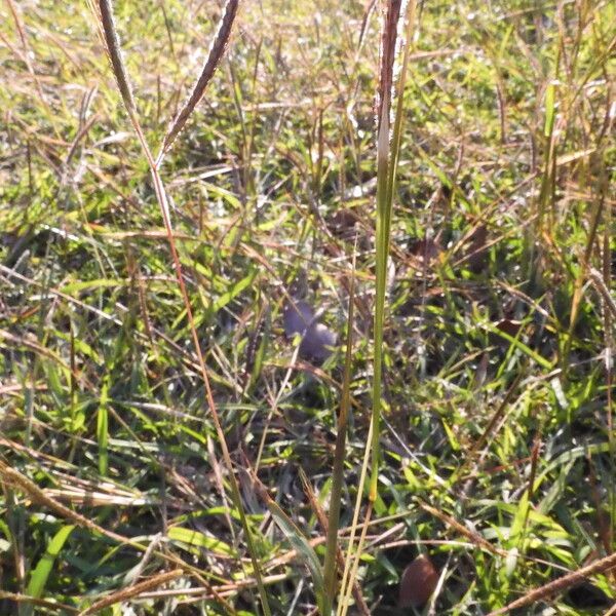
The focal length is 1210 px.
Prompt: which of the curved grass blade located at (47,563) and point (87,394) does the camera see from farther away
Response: point (87,394)

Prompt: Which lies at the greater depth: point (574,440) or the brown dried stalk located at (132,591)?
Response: point (574,440)

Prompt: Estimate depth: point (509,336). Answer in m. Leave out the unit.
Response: 0.82

